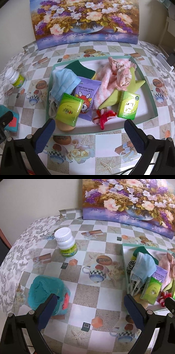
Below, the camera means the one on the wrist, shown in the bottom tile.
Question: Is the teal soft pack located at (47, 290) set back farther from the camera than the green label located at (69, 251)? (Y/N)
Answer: N.

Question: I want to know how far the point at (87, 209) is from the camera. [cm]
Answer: 38.7 centimetres.

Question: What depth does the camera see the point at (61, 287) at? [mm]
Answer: 157 millimetres.

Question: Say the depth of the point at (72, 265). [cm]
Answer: 27.9 centimetres.

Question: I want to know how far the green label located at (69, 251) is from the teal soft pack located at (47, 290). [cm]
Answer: 14.4 centimetres.

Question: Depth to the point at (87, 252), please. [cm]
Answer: 30.4 centimetres.

